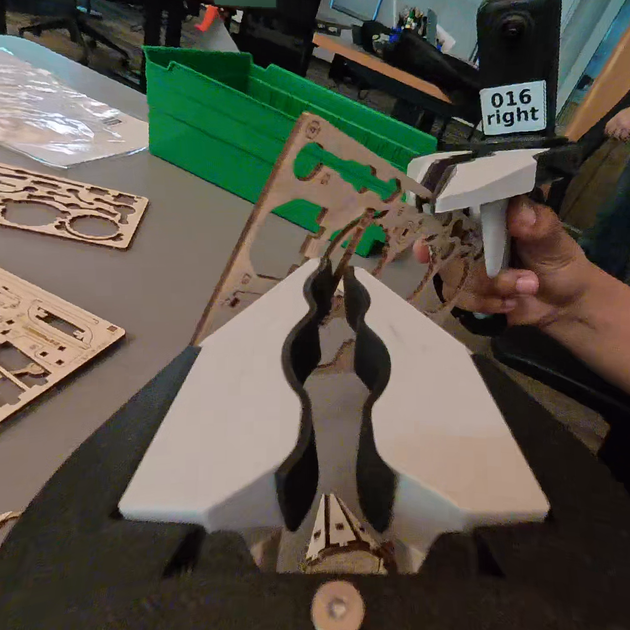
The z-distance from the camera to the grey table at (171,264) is 34.6 cm.
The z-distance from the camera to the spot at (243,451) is 7.4 cm.
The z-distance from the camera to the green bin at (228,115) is 42.8 cm.
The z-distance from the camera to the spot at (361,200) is 14.7 cm.
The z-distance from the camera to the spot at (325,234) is 14.6 cm.
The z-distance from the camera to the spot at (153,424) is 8.0 cm.
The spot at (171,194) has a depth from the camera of 43.7 cm.
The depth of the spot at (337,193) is 14.2 cm.
